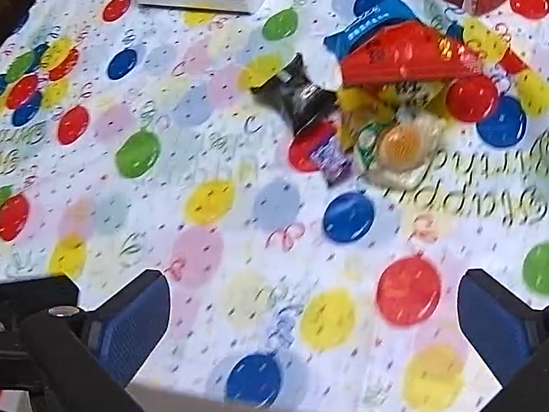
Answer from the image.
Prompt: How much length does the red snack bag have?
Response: 3.6 in

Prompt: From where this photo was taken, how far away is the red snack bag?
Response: 16.0 in

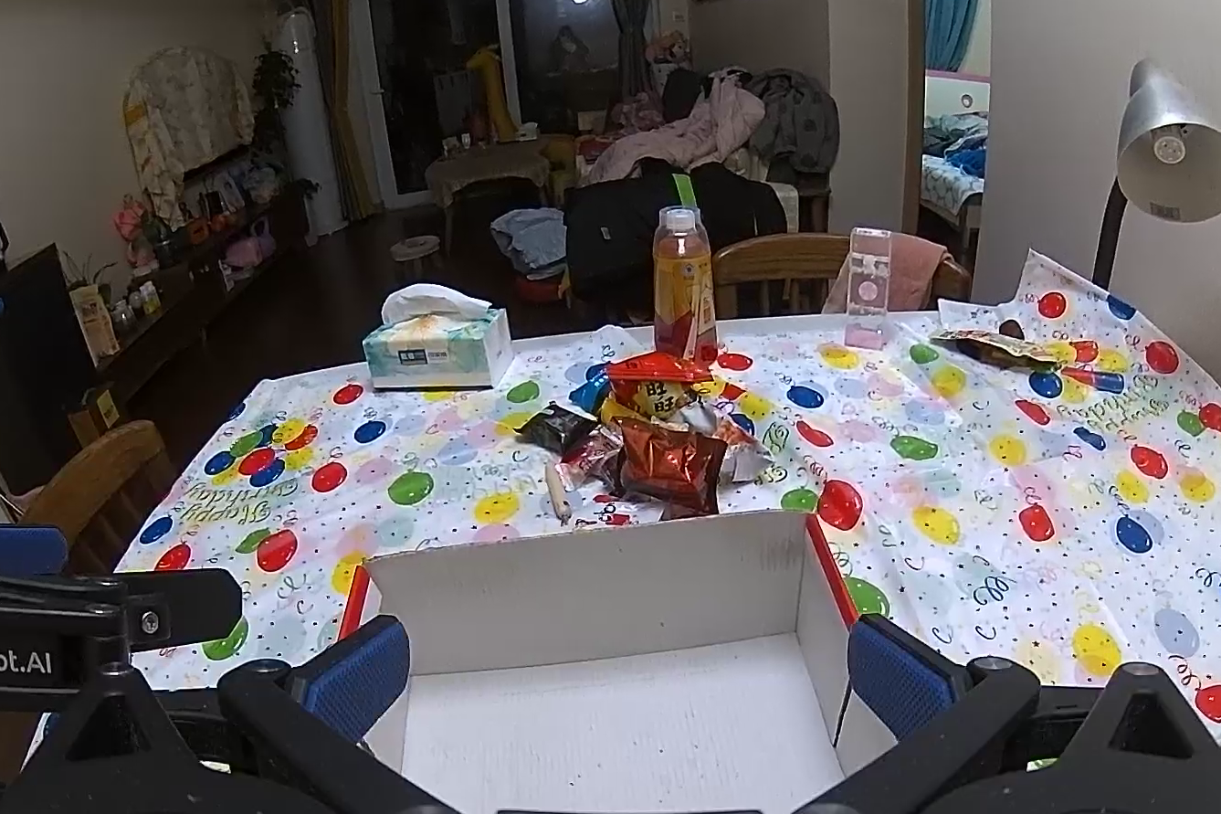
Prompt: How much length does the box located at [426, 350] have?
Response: 6.9 in

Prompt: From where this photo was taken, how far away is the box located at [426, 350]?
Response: 29.6 in

